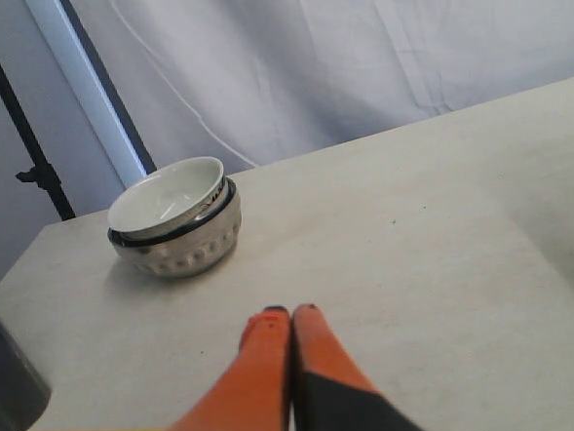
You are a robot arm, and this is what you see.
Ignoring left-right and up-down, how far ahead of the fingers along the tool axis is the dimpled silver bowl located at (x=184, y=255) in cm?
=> 31.7 cm ahead.
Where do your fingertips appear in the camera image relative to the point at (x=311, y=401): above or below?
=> In the camera image, the fingertips are above the point at (x=311, y=401).
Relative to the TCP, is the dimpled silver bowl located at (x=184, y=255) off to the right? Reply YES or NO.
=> NO
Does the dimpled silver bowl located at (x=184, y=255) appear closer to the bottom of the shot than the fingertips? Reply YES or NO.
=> NO.
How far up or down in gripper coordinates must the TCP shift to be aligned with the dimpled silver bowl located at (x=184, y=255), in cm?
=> Move the gripper 13.0 cm down.
